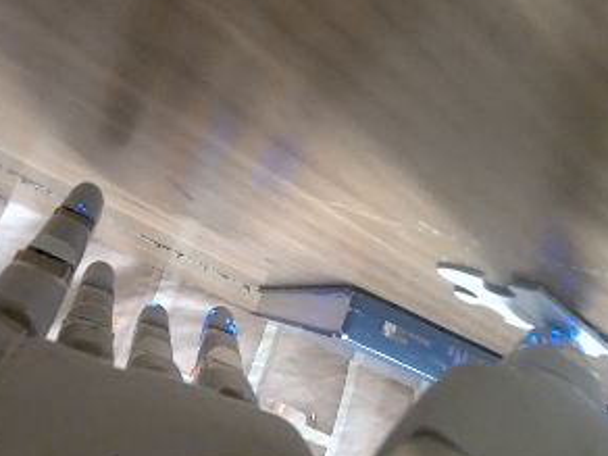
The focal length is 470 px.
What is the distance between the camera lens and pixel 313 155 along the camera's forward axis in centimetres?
10.8

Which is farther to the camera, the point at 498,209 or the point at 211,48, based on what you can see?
the point at 498,209

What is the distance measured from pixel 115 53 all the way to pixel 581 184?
0.289 feet

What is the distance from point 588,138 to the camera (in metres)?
0.073

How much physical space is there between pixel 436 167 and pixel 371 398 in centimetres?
76.1

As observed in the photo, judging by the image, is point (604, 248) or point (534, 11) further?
point (604, 248)

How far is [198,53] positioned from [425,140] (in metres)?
0.043

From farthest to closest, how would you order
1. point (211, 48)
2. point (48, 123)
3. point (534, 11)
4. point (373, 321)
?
point (373, 321) → point (48, 123) → point (211, 48) → point (534, 11)

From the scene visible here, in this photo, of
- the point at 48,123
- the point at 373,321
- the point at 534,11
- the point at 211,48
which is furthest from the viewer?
the point at 373,321

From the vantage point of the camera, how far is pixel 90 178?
0.220 metres

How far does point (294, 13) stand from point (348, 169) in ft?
0.149

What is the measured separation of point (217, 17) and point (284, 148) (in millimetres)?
40

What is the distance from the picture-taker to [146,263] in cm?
59.1

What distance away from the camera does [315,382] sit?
0.737m

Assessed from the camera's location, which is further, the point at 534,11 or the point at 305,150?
the point at 305,150

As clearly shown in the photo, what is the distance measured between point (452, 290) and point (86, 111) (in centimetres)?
13.2

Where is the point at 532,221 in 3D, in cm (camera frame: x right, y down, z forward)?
(4.4, -0.1, 10.2)

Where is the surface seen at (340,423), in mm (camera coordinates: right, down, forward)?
(55, 294, 757)

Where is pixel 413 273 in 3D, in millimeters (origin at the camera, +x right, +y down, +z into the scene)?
(36, 15, 169)

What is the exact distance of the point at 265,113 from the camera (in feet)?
0.317

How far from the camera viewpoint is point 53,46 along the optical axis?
0.100 metres

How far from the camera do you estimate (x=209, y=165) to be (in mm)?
141

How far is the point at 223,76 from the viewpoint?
0.290ft
